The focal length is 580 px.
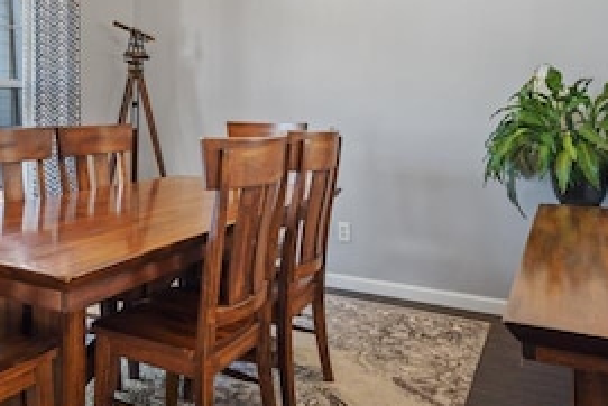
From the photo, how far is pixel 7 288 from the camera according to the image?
56.9 inches

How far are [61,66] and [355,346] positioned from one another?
7.73 ft

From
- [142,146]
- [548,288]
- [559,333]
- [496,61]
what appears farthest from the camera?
[142,146]

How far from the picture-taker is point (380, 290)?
3.77m

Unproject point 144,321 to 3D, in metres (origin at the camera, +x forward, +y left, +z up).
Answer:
(1.92, 0.52, -0.36)

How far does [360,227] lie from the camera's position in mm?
3776

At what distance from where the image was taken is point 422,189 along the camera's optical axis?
3583mm

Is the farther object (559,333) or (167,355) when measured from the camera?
(167,355)

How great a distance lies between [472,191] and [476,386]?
1.20 m

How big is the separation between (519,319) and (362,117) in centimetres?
249

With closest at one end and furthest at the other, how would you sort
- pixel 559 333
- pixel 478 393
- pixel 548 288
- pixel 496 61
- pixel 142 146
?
pixel 559 333 → pixel 548 288 → pixel 478 393 → pixel 496 61 → pixel 142 146

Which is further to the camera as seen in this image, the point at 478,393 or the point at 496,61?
the point at 496,61

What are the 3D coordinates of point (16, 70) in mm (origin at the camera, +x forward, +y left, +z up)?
(3447, 1835, 840)

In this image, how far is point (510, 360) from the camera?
9.50 feet

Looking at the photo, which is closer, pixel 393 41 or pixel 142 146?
pixel 393 41

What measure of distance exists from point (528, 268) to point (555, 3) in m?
2.05

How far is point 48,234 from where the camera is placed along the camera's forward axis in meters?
1.74

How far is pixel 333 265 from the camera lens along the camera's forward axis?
3.90 meters

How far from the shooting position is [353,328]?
3205 millimetres

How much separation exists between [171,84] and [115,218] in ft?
7.88

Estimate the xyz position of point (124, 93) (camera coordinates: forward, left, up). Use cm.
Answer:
(409, 132, 81)

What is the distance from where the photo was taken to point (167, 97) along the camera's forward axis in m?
4.21

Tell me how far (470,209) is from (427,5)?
1.20m
